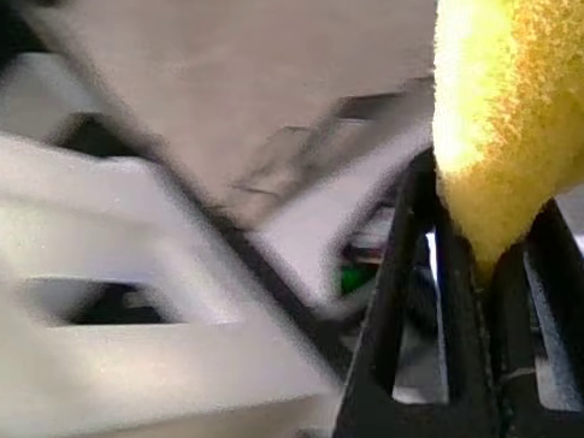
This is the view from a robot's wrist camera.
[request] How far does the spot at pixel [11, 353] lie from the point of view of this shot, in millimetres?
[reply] roughly 226 mm
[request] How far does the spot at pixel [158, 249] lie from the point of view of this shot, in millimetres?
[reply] roughly 390 mm
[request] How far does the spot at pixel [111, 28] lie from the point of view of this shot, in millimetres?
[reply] roughly 1675 mm
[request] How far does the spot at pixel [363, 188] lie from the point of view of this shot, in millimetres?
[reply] roughly 1079 mm
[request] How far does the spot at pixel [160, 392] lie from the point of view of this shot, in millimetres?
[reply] roughly 270 mm
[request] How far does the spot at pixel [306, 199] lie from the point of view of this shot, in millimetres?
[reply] roughly 1132 mm
